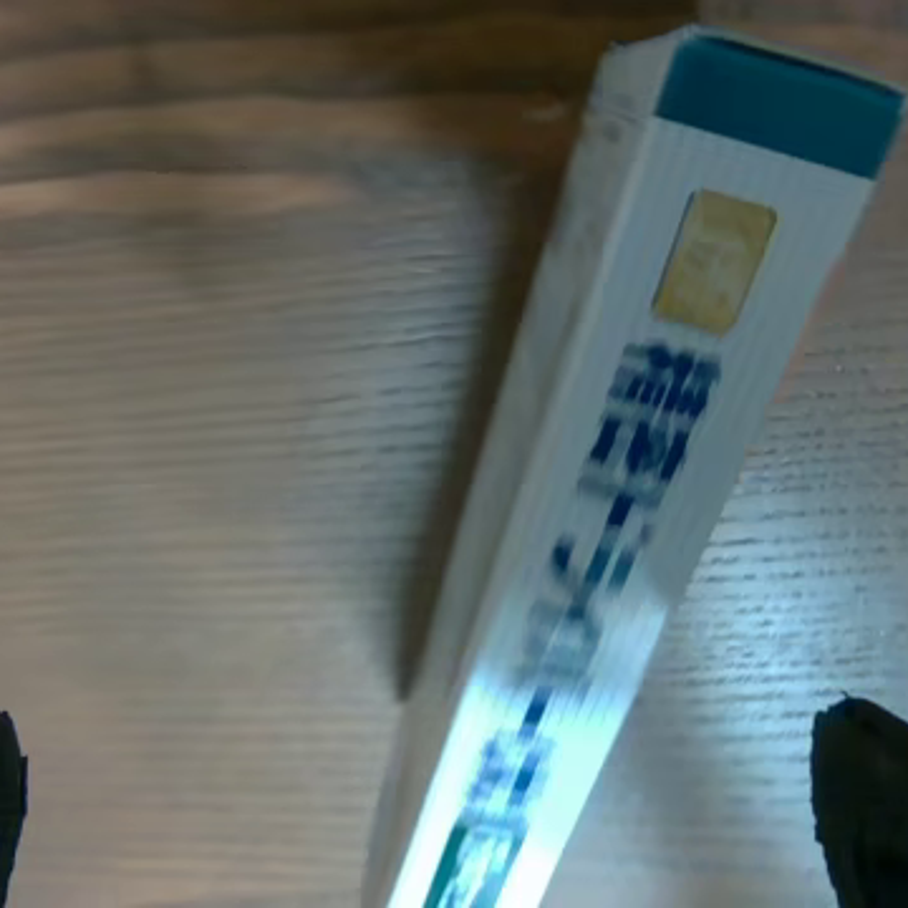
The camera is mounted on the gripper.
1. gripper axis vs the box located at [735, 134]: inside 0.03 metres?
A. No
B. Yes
A.
